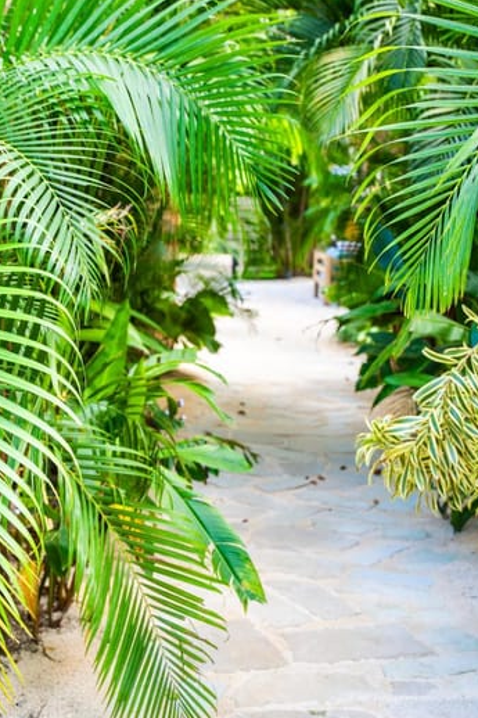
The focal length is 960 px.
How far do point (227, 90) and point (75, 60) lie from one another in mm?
324

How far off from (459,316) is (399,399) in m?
0.47

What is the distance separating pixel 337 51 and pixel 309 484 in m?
1.95

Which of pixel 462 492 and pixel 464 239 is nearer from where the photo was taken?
pixel 464 239

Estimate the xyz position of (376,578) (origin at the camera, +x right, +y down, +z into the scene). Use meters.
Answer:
(0.48, 0.76, 3.34)

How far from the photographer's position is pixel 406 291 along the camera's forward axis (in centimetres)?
205

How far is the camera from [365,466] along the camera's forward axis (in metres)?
4.73

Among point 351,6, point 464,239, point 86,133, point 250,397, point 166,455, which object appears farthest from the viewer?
point 250,397

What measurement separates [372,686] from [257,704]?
0.33 metres

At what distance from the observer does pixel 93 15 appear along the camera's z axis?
6.57 ft

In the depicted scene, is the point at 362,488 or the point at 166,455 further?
the point at 362,488

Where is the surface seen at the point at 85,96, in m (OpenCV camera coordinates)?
(-0.32, -0.55, 2.01)

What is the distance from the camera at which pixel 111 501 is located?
2.00 meters

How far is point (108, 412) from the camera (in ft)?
7.67

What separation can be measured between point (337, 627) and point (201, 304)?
9.30ft

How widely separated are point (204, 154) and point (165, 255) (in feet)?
9.23

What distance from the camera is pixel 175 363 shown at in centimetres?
266

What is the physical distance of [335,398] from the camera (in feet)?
20.5

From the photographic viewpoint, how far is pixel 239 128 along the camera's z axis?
2017 millimetres

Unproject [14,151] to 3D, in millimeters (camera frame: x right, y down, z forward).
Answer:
(-401, -370, 1705)

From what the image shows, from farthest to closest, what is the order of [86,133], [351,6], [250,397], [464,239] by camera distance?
[250,397]
[351,6]
[86,133]
[464,239]

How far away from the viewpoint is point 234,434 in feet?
17.3

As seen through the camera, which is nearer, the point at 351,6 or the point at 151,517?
the point at 151,517
